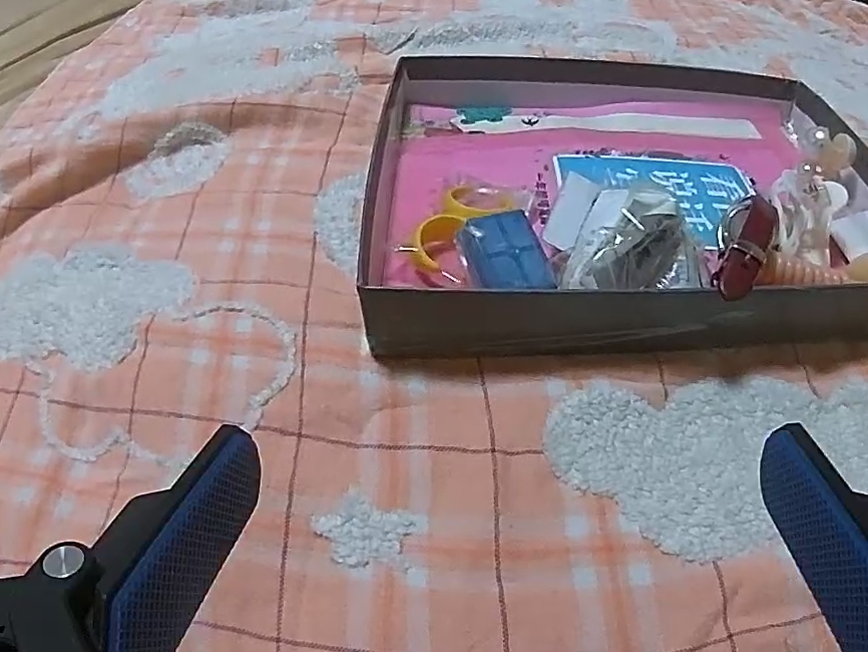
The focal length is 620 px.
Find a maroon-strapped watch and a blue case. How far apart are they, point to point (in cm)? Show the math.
Maroon-strapped watch: pixel (748, 252), depth ~ 24.6 cm
Blue case: pixel (504, 252), depth ~ 26.2 cm
Difference in the image plane ~ 10.3 cm
Depth difference = 26.2 - 24.6 = 1.6 cm
Total distance = sqrt(difference in the image plane**2 + depth difference**2) = sqrt(10.3**2 + 1.6**2) = 10.4 cm
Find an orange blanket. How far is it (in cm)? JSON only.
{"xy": [406, 589], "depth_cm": 18.7}
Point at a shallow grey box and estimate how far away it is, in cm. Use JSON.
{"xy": [636, 317], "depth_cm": 24.9}
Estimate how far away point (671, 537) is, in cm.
20.4
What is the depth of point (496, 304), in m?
0.24
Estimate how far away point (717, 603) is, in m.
0.18
